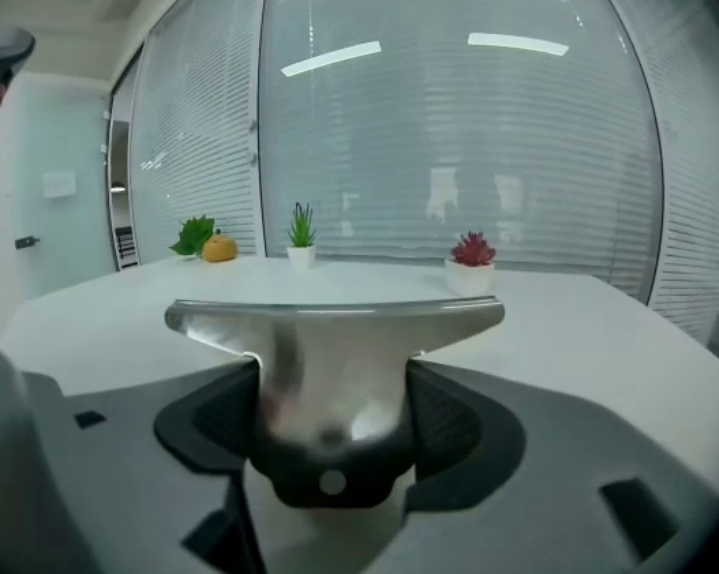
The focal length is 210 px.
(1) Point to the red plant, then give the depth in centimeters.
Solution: <474, 250>, 26 cm
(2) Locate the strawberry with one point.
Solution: There isn't a strawberry in this view.
